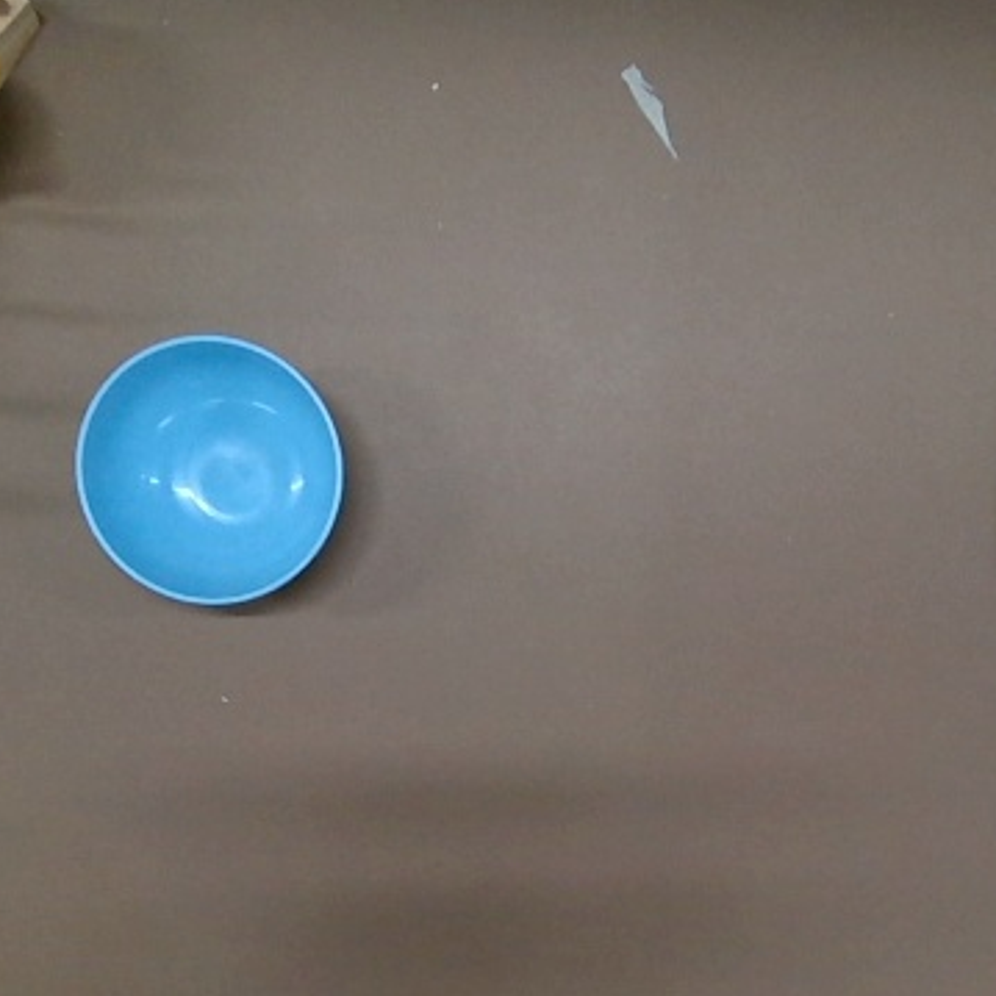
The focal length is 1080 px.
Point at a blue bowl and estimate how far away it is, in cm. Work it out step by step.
Position in the image: (209, 450)
Opposite edges: (210, 337), (210, 603)
Apparent size = 603 − 337 = 266 px
Actual size ≈ 13.5 cm
Depth = focal length × actual size ÷ apparent size = 1080 × 13.5 ÷ 266 = 54.8 cm
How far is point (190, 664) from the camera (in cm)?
60.2
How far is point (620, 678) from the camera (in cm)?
60.8
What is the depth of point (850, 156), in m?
0.58
